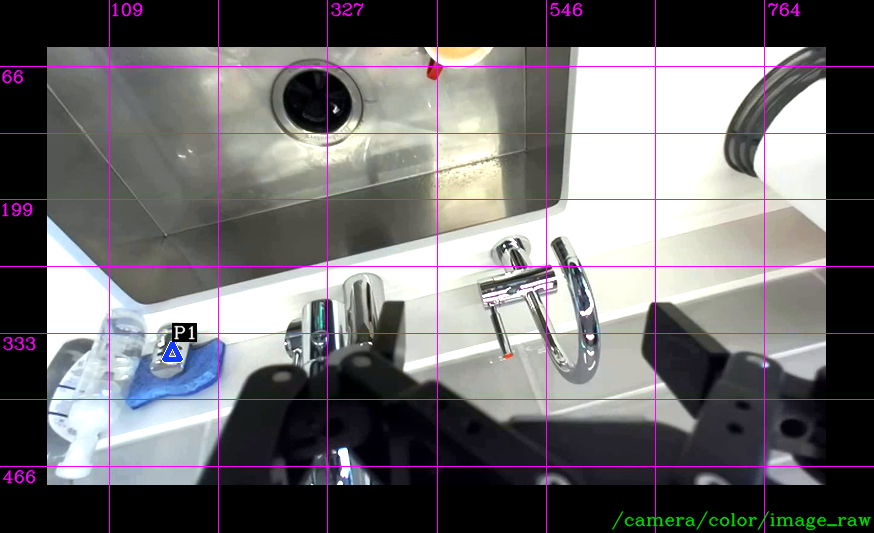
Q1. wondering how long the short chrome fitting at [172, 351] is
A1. 0.069 m.

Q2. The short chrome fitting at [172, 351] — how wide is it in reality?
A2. 0.041 m.

